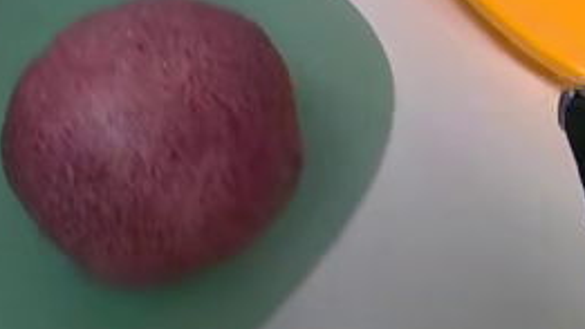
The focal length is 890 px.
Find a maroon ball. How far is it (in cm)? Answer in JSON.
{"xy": [153, 135], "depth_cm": 16.8}
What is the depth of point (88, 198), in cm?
16.9
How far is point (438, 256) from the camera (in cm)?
21.0
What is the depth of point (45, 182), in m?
0.174
